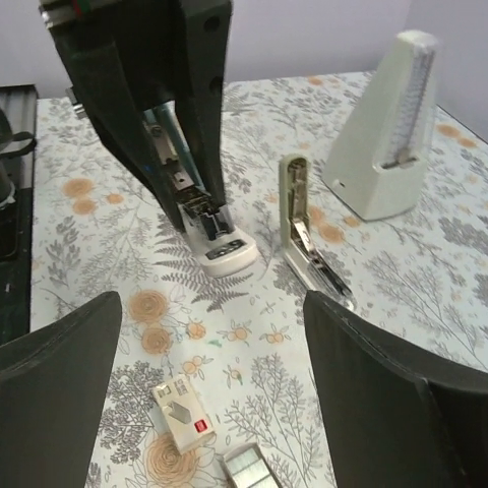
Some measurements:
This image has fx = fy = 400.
Q: how far are the fingertips from the small whitish packet at pixel (187, 419)?
A: 0.029 m B: 0.203 m C: 0.056 m D: 0.106 m
Answer: B
